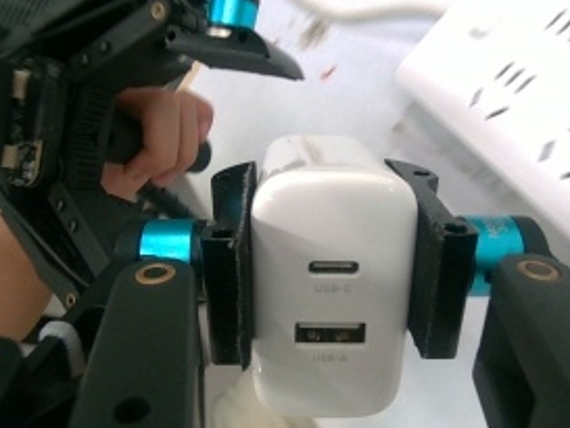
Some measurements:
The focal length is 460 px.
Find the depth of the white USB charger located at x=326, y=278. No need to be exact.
4 inches

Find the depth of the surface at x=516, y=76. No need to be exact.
7 inches

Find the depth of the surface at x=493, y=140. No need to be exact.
7 inches

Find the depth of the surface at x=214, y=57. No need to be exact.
6 inches

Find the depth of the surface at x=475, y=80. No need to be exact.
8 inches

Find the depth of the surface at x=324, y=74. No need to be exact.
13 inches

